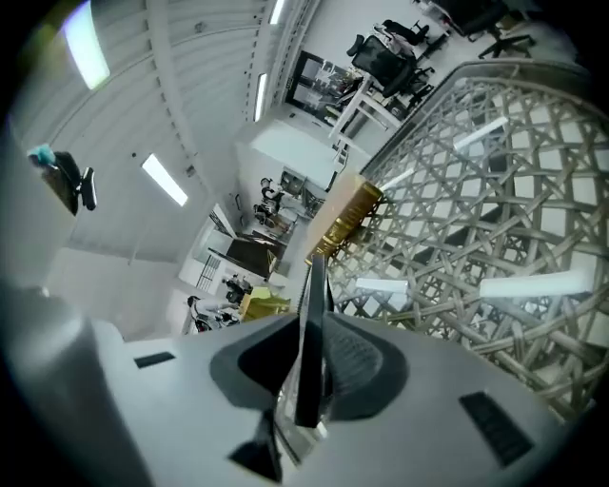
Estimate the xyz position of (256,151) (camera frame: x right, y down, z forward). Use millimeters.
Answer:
(-1338, -2282, 3145)

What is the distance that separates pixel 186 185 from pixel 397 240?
11.520 feet

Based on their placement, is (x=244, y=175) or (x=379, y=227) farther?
(x=244, y=175)

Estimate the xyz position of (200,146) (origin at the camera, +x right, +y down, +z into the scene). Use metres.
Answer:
(-2.099, -1.853, 2.057)

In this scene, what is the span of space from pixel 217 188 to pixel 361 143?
154.07 inches

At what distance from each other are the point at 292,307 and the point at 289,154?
11.507ft

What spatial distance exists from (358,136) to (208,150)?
3.751m

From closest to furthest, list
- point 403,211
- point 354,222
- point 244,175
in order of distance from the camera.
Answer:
point 403,211 < point 354,222 < point 244,175

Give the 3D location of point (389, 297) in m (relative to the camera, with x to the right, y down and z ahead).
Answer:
(0.095, 0.065, 0.152)

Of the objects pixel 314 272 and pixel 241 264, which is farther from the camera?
pixel 241 264

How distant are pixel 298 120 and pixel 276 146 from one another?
1.542 m

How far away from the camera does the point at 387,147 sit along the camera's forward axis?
0.941ft

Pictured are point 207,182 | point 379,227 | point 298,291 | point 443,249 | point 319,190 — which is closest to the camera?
point 443,249

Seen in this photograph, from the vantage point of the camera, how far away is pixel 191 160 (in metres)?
1.985

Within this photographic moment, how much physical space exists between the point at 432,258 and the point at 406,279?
3.7 cm

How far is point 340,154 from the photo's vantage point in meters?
3.304

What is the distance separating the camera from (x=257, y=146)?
10.172ft

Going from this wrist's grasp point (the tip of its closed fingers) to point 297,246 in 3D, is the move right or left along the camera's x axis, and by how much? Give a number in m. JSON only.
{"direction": "left", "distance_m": 0.333}

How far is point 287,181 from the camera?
3.715 metres

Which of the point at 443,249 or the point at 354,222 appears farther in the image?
the point at 354,222

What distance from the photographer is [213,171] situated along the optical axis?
294.7 centimetres

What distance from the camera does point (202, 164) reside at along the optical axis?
83.88 inches

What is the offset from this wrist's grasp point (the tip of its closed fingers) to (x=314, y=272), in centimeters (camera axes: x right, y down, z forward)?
(1.1, -2.5, 2.3)

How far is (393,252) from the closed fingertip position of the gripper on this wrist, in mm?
144

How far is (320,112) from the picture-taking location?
3.782 meters

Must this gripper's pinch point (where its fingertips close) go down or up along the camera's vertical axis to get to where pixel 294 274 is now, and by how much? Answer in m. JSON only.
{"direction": "down", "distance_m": 0.634}

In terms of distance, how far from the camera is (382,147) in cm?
30.3
